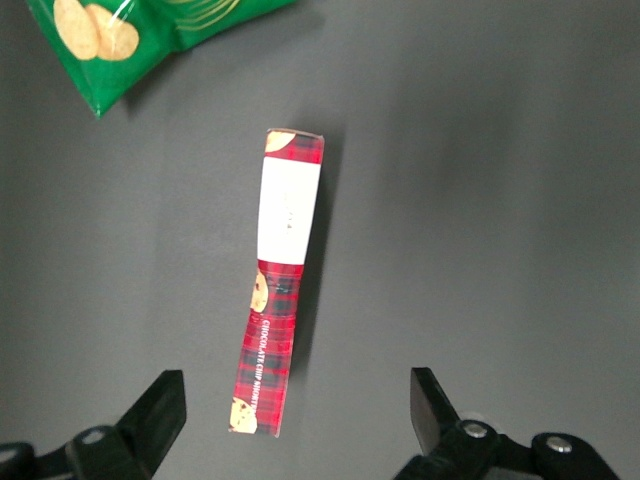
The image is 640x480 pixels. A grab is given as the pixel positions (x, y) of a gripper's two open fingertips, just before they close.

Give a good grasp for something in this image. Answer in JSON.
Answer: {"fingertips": [[244, 278], [313, 289]]}

